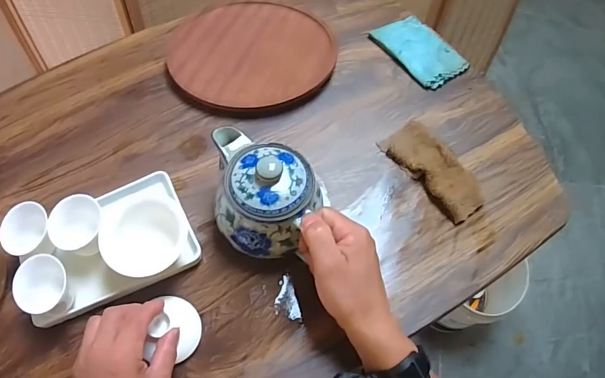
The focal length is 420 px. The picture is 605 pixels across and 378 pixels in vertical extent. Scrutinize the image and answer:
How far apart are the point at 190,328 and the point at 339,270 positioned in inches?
6.48

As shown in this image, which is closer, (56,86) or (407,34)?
(56,86)

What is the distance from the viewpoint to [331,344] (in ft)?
1.305

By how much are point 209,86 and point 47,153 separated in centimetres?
24.7

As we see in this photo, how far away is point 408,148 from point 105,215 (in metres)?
0.368

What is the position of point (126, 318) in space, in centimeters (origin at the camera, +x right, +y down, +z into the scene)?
(-15.2, 11.4, 32.5)

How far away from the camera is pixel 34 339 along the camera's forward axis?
0.364 metres

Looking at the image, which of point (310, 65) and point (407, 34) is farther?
point (407, 34)

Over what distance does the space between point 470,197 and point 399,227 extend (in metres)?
0.104

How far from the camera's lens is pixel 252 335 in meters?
0.399

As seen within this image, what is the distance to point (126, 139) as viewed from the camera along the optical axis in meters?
0.508

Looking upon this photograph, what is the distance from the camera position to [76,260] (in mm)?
411

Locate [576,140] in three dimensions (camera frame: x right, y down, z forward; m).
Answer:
(1.251, -0.226, 1.566)

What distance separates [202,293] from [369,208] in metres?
0.211

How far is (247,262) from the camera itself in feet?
1.421

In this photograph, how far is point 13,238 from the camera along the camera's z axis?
36.4cm

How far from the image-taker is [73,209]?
387mm

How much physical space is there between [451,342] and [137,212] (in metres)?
1.081

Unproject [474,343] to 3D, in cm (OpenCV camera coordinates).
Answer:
(54.0, 46.1, 112.8)

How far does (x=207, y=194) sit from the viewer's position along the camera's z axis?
468 millimetres
